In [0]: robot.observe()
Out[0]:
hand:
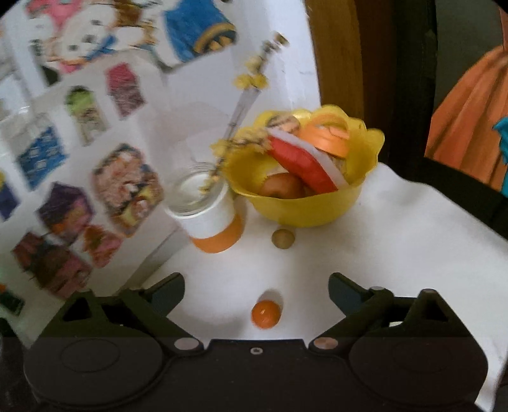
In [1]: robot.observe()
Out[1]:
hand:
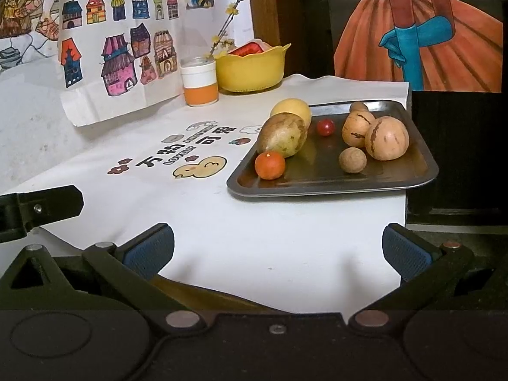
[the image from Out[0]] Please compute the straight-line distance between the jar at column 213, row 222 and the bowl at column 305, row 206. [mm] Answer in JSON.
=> {"result_mm": 109}
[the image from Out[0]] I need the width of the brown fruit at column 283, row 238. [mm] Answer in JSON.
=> {"result_mm": 30}
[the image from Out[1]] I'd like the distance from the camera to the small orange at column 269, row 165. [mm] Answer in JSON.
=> {"result_mm": 334}
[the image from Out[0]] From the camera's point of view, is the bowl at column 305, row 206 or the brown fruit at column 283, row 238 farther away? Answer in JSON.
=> {"result": "brown fruit"}
